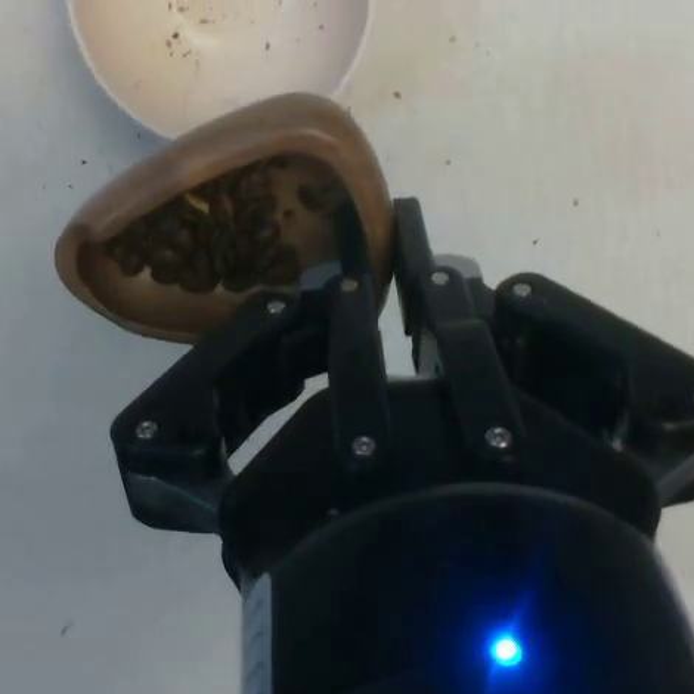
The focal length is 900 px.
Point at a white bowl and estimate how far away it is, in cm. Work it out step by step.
Position in the image: (179, 62)
Edges: (92, 68), (352, 68)
Span in the image = 352 - 92 = 260 px
Actual span ~ 10.6 cm
Distance from the camera = focal length * actual span / span in the image = 900 * 10.6 / 260 = 36.7 cm
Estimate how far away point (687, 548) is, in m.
0.564
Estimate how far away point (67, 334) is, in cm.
49.1
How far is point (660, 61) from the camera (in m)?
0.415
